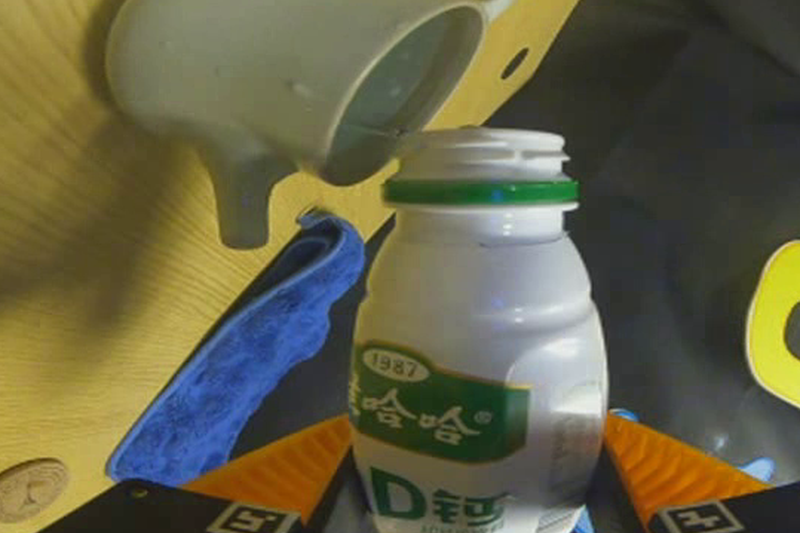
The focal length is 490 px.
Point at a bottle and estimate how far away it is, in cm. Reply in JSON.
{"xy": [480, 367], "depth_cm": 8.6}
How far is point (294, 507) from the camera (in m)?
0.088
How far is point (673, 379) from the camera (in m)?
0.526
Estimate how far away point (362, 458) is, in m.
0.106
